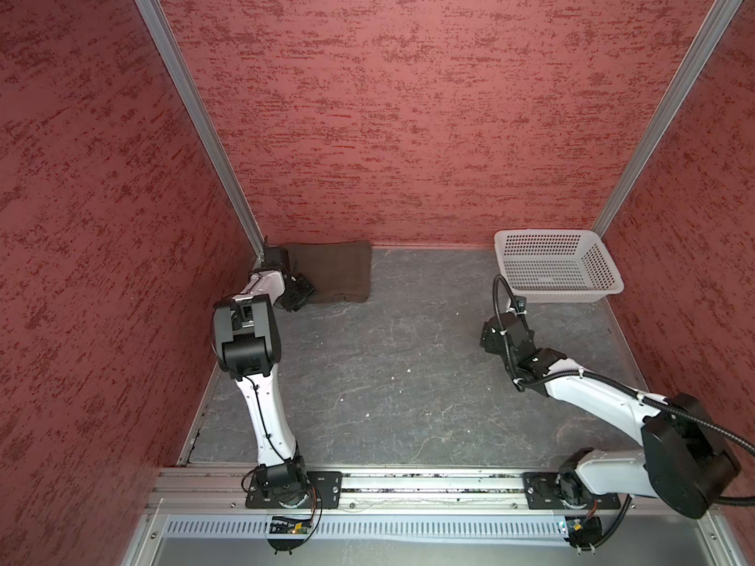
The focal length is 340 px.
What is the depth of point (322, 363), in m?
0.955
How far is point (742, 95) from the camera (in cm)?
69.9
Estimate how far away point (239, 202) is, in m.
1.091
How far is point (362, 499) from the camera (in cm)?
74.6
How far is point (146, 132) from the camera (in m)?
0.731
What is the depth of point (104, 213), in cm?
62.9
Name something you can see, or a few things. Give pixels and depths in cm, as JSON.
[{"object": "white slotted cable duct", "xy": [373, 527], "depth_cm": 71.5}, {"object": "white perforated plastic basket", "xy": [568, 265], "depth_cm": 117.9}, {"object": "aluminium base rail", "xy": [373, 496], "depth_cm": 74.9}]
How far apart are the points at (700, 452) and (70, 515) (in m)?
0.971
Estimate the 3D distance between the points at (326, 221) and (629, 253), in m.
0.986
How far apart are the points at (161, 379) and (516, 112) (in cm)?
107.7
